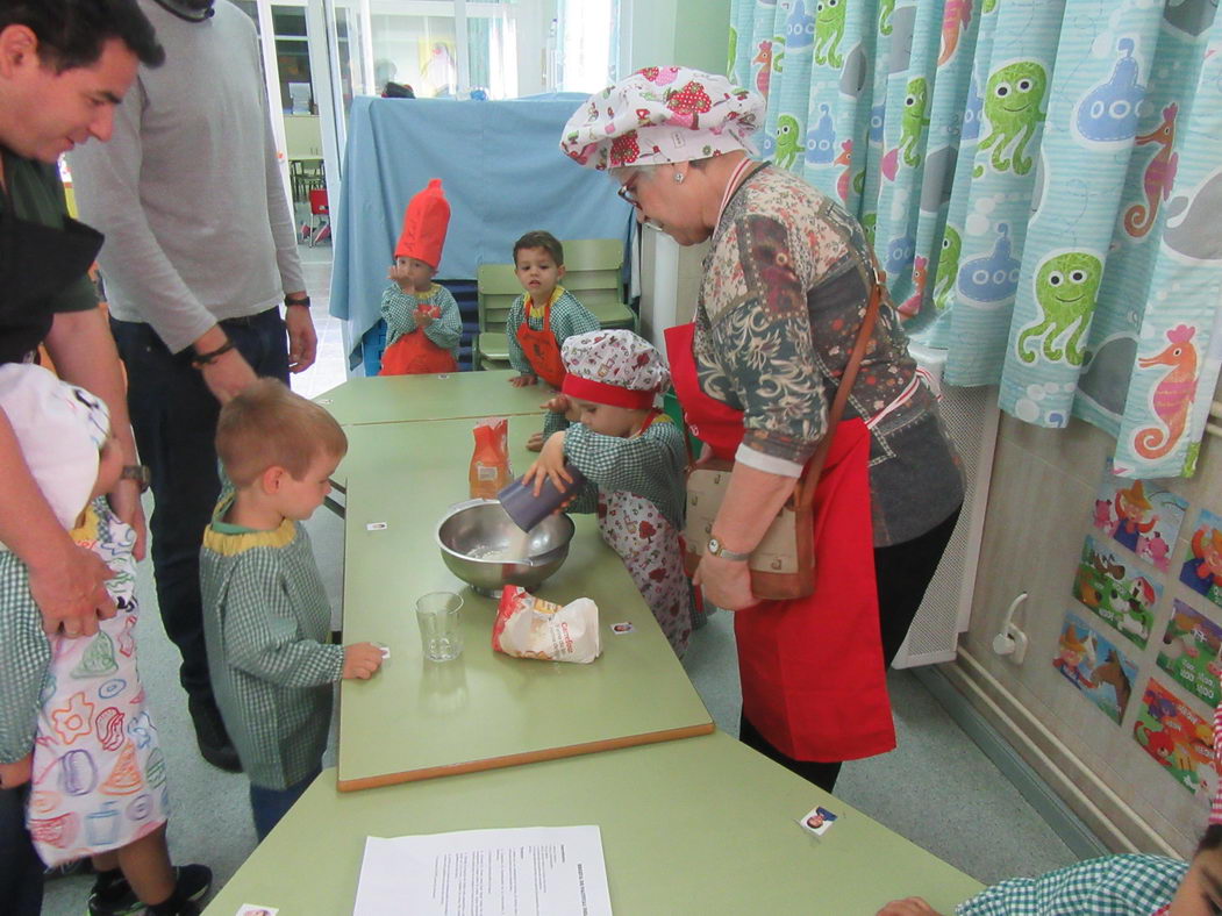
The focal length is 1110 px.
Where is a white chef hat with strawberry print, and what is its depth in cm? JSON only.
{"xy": [663, 119], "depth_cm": 159.1}
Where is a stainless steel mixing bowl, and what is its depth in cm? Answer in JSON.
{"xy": [495, 536], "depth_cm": 208.4}
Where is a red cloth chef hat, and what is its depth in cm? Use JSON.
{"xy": [426, 226], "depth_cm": 330.9}
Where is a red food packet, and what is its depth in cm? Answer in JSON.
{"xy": [490, 458], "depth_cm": 230.5}
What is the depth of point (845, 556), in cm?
170.0
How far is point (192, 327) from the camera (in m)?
2.039
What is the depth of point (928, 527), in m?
1.721
